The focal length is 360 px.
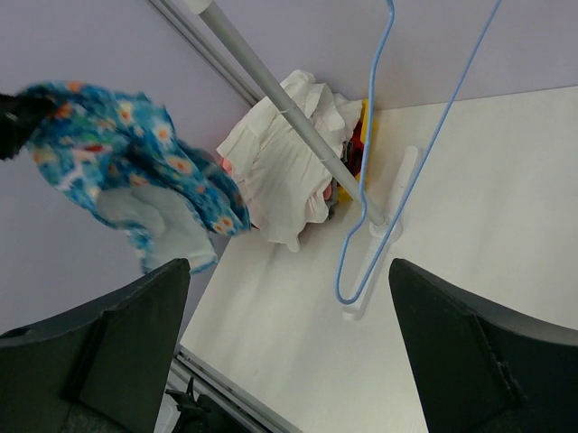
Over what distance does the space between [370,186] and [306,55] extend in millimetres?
325

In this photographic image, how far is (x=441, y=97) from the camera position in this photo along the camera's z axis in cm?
74.2

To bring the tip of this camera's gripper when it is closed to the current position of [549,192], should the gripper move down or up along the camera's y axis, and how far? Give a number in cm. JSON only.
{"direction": "up", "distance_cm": 6.2}

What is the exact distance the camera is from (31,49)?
0.653 m

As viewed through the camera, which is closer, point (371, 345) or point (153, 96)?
point (371, 345)

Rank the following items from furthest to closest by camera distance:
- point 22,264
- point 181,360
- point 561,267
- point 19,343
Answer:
point 181,360, point 22,264, point 561,267, point 19,343

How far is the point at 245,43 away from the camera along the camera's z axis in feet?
1.189

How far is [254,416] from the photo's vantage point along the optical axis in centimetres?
66.2

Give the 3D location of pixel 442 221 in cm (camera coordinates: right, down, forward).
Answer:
(26.4, 0.2, 62.3)

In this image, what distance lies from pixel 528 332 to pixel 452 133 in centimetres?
71.1

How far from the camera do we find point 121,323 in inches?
3.56

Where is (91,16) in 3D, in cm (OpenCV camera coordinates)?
(-41.2, -41.8, 71.7)

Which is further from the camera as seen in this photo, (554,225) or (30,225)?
(30,225)

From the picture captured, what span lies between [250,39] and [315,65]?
0.533 ft

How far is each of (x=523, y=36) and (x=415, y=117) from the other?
0.821 ft

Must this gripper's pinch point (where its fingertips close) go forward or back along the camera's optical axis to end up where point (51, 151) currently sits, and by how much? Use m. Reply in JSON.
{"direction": "forward", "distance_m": 0.240}

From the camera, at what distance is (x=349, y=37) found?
27.23 inches

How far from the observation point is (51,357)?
64 millimetres

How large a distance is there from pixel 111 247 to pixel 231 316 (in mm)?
315

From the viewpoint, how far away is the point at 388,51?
2.253 feet

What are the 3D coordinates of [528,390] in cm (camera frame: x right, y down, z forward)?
(4.2, 3.1, 6.3)

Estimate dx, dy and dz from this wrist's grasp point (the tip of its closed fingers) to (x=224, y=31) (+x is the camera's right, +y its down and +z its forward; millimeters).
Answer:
(-65, -205, 195)

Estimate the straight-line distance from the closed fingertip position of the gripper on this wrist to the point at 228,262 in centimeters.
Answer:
80.5

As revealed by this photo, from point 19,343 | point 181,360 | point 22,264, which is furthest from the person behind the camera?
point 181,360

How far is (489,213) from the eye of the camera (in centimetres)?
58.0

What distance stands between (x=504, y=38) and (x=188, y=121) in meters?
0.693
